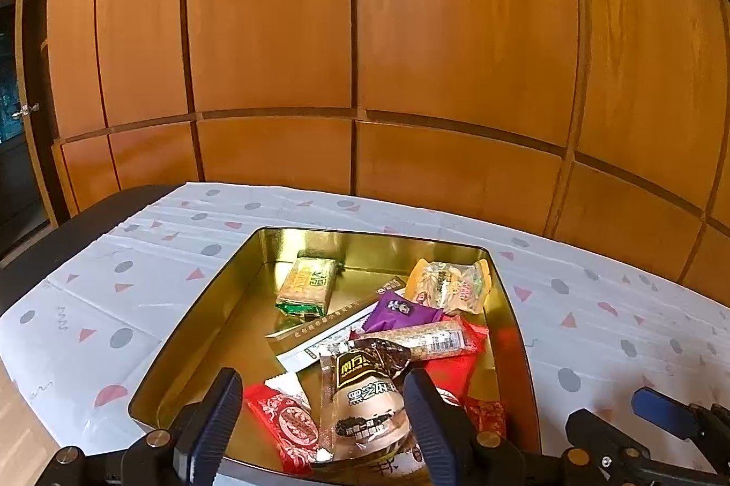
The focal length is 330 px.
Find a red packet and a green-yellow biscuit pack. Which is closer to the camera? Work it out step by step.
Red packet: pixel (287, 423), depth ≈ 21.7 cm
Green-yellow biscuit pack: pixel (306, 287), depth ≈ 33.7 cm
Compare the depths: 21.7 < 33.7
Answer: red packet
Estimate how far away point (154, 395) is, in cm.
22.3
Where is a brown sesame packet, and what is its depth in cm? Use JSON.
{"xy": [367, 410], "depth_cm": 19.1}
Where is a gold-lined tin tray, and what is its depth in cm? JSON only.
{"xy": [201, 319], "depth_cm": 28.7}
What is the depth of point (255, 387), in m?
0.25
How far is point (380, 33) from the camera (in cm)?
42.3
